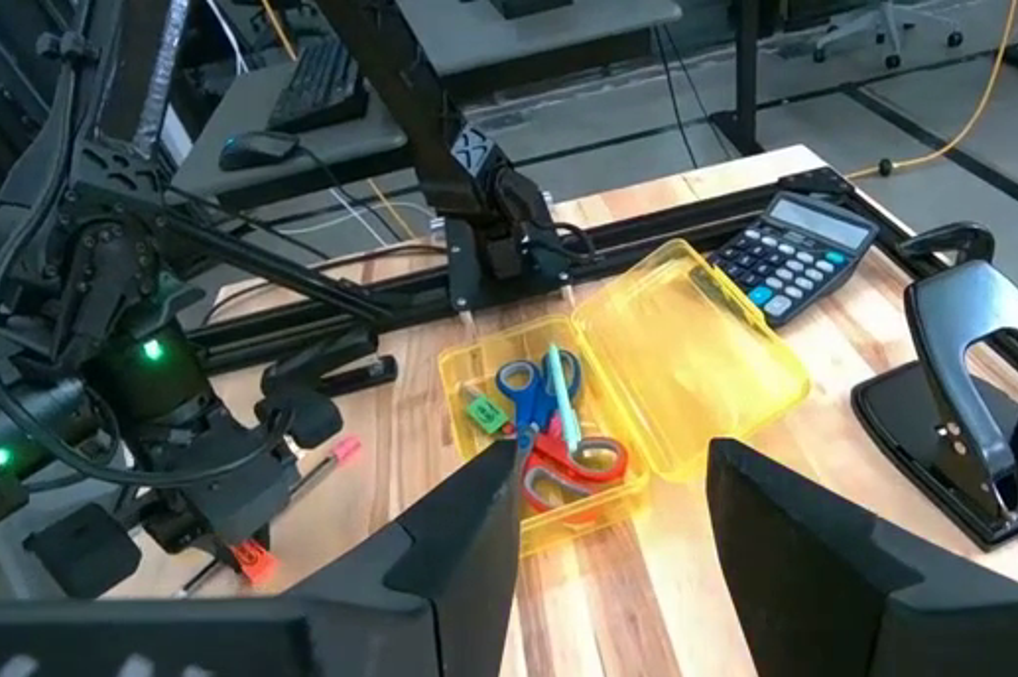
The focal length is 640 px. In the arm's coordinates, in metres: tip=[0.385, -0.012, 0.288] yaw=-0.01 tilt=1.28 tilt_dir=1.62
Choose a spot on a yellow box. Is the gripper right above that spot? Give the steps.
Yellow box: at (696, 374)
Going straight down, the gripper lands: below the image
Gap right in the image: about 0.054 m
Gap up in the image: about 0.338 m
Image right, in the arm's axes = (cos(yaw), sin(yaw)) = (cos(-0.01), sin(-0.01)) = (1.000, -0.010)
Image up, in the arm's axes = (-sin(yaw), cos(yaw)) = (0.010, 1.000)
Move = gap right * image right + gap up * image up = 0.054 * (1.000, -0.010) + 0.338 * (0.010, 1.000) = (0.057, 0.337) m
New position = tip + move = (0.385, -0.012) + (0.057, 0.337) = (0.442, 0.325) m
Length of the move = sqrt(0.057^2 + 0.337^2) = 0.342 m
Lined up (within 0.02 m)? 0.342 >= 0.02, so no
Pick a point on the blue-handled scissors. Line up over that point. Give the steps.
Blue-handled scissors: at (524, 382)
Going straight down, the gripper lands: below the image
Gap right in the image: about -0.091 m
Gap up in the image: about 0.348 m
Image right, in the arm's axes = (cos(yaw), sin(yaw)) = (cos(-0.01), sin(-0.01)) = (1.000, -0.010)
Image up, in the arm's axes = (-sin(yaw), cos(yaw)) = (0.010, 1.000)
Move = gap right * image right + gap up * image up = -0.091 * (1.000, -0.010) + 0.348 * (0.010, 1.000) = (-0.088, 0.349) m
New position = tip + move = (0.385, -0.012) + (-0.088, 0.349) = (0.297, 0.337) m
Length of the move = sqrt((-0.088)^2 + 0.349^2) = 0.360 m
Lined up already (within 0.02 m)? 0.360 >= 0.02, so no
